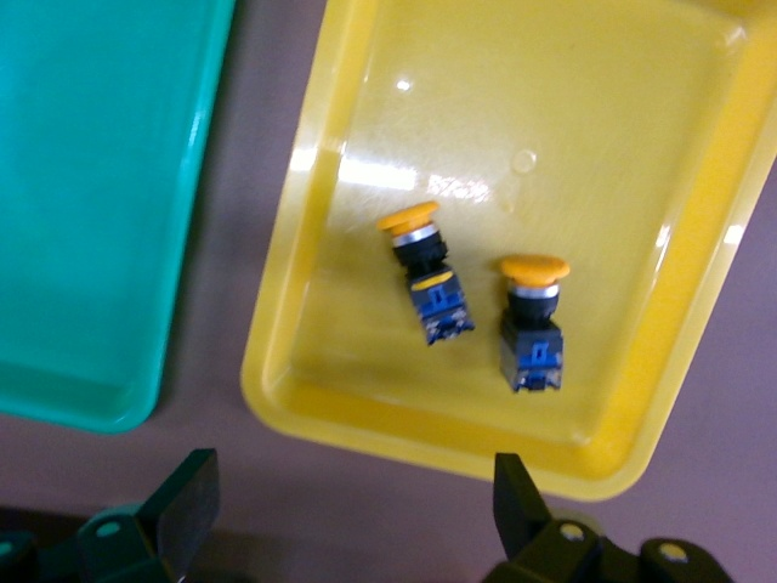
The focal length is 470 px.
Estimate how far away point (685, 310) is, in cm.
28.9
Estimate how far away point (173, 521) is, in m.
0.12
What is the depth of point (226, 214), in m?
0.28
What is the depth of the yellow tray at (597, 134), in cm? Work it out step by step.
Actual size ≈ 26.3 cm
Edges: (290, 162), (729, 263)
Size in pixels = √((729 − 290)² + (263 − 162)²) = 450 px
Depth = focal length × actual size ÷ size in pixels = 470 × 26.3 ÷ 450 = 27.5 cm
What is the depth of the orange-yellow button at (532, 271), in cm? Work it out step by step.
Actual size ≈ 3.9 cm
Edges: (502, 271), (568, 271)
Size in pixels = 568 − 502 = 66 px
Depth = focal length × actual size ÷ size in pixels = 470 × 3.9 ÷ 66 = 27.8 cm
